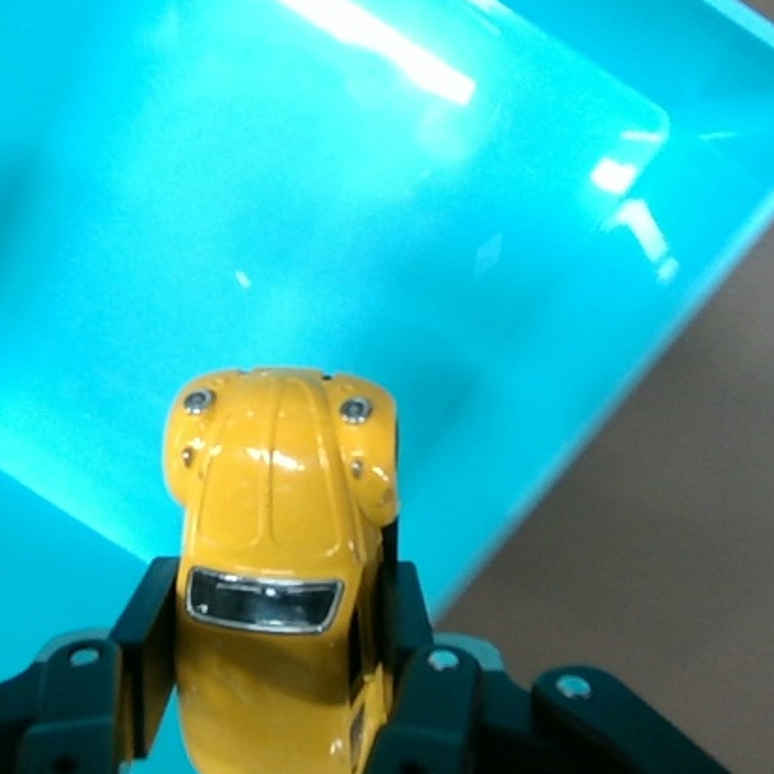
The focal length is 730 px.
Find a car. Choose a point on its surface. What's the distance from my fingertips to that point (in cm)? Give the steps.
Where the fingertips would meet: pixel (282, 626), depth ≈ 16.4 cm
Car: pixel (277, 455), depth ≈ 14.2 cm
Forward = object depth − fingertip depth = 14.2 − 16.4 = -2.2 cm
Right of the fingertips ≈ 0.1 cm
Down from the fingertips ≈ -4.2 cm
Total distance = √(forward² + right² + down²) = √((-2.2)² + 0.1² + (-4.2)²) = 4.7 cm
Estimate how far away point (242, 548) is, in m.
0.140
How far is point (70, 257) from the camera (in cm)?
32.5
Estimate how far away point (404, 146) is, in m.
0.292
